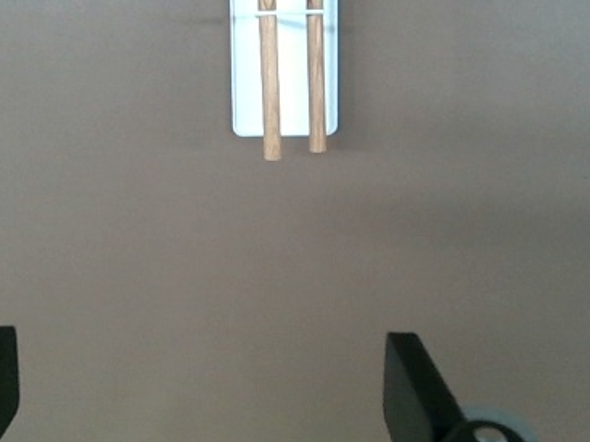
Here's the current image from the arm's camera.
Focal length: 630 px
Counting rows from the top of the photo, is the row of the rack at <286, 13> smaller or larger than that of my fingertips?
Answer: The row number is smaller for the rack at <286, 13>.
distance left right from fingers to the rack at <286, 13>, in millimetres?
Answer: Best guess: 48 mm right.
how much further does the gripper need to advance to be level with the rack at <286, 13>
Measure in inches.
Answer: That'd be 14.8 in.
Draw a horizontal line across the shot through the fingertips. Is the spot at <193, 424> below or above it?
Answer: The spot at <193, 424> appears below the fingertips in the shot.
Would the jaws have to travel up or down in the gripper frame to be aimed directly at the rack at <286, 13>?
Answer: Move up.
